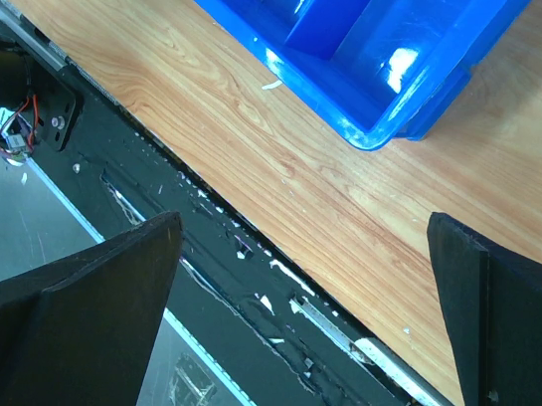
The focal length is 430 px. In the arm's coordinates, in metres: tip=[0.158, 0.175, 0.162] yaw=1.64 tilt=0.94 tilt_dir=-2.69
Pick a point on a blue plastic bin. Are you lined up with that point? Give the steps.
Blue plastic bin: at (369, 10)
Where the gripper would land if it went straight down: (416, 191)
Error right in the picture ~ -0.031 m
Error up in the picture ~ 0.121 m
Picture right, in the arm's axes = (cos(yaw), sin(yaw)) = (cos(1.64), sin(1.64)) = (-0.069, 0.998)
Picture up, in the arm's axes = (-sin(yaw), cos(yaw)) = (-0.998, -0.069)
Move = error right * picture right + error up * picture up = -0.031 * (-0.069, 0.998) + 0.121 * (-0.998, -0.069) = (-0.119, -0.039) m
Target = tip + move = (0.158, 0.175) + (-0.119, -0.039) = (0.039, 0.136) m
Length of the move = sqrt((-0.119)**2 + (-0.039)**2) = 0.125 m
Lined up (within 0.02 m)? 0.125 >= 0.02, so no
